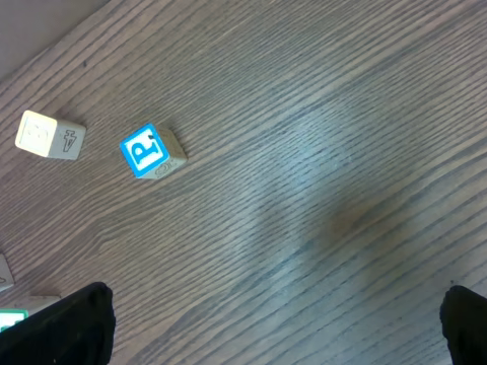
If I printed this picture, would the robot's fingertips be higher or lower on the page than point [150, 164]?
lower
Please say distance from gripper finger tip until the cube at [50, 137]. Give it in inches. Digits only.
9.5
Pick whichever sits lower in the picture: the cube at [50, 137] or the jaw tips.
the jaw tips
